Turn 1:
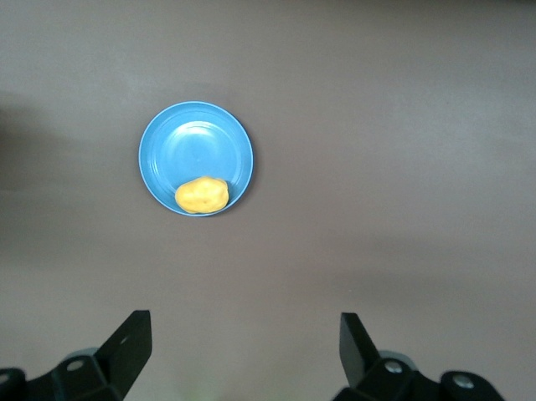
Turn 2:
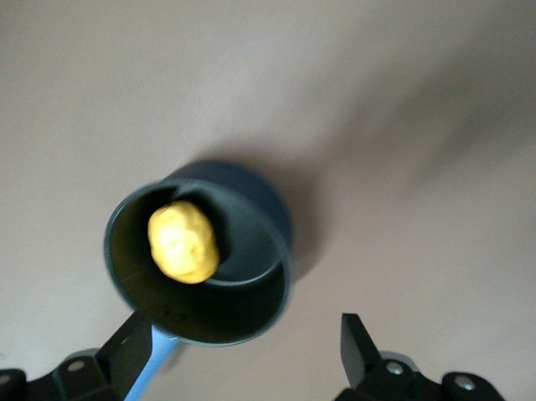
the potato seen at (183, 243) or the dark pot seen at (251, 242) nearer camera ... potato
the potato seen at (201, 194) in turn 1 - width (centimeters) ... 6.0
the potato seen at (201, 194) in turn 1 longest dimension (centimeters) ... 9.0
